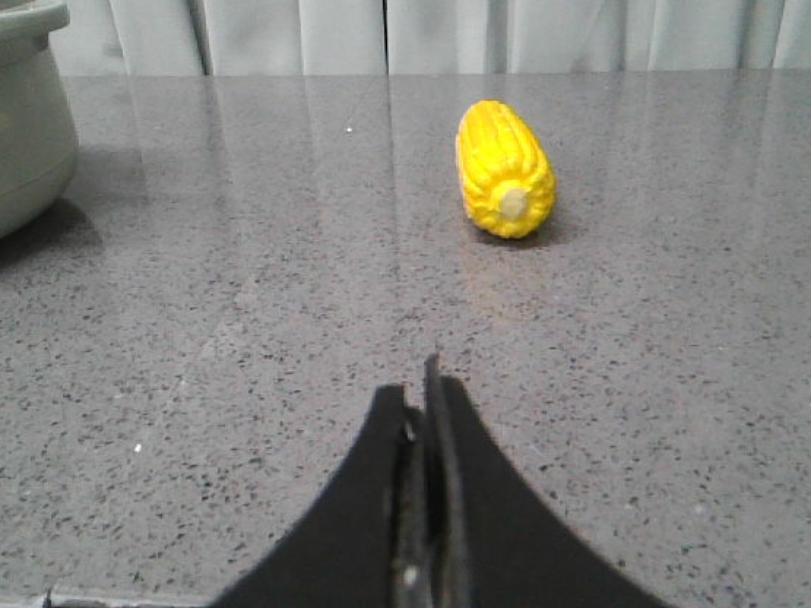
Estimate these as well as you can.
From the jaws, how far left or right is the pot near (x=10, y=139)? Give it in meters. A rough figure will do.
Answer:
0.20 meters to the left
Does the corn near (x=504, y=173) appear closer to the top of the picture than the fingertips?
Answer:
yes
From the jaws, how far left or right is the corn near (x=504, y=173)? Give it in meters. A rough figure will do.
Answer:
0.04 meters to the right
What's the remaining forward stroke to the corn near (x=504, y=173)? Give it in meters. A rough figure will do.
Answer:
0.25 meters
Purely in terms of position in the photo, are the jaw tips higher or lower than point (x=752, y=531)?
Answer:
higher
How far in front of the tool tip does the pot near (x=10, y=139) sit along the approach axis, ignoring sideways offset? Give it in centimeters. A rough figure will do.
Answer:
26 centimeters
